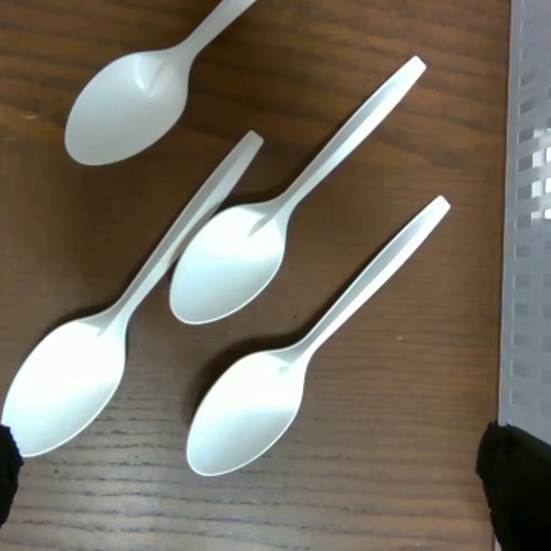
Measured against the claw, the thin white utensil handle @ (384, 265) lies right.
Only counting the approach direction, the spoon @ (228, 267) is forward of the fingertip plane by 12.1 centimetres.
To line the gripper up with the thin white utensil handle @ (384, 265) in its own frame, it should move 6.6 centimetres to the right and 2.5 centimetres down.
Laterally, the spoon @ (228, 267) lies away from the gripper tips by 0.6 centimetres to the left.
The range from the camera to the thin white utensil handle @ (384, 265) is 23.2 centimetres.
